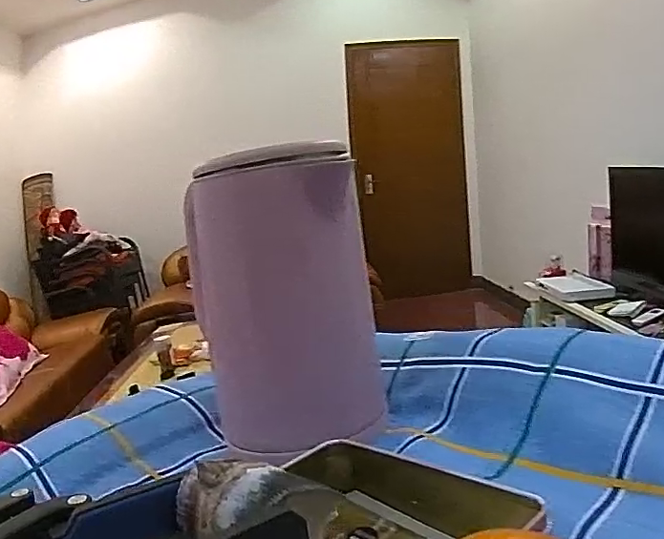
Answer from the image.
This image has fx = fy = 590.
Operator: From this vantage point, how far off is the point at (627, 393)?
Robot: I'd say 0.36 m.
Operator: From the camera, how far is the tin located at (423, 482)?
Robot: The tin located at (423, 482) sits about 0.29 m away.
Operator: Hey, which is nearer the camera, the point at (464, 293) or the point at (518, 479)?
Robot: Going with the point at (518, 479).
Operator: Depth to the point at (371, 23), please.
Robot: It's 4.43 m away.
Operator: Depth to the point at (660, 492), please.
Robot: Estimated at 0.28 m.
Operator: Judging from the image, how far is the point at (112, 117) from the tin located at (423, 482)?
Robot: That's roughly 4.67 m.
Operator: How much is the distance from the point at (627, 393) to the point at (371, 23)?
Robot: It comes to 4.56 m.
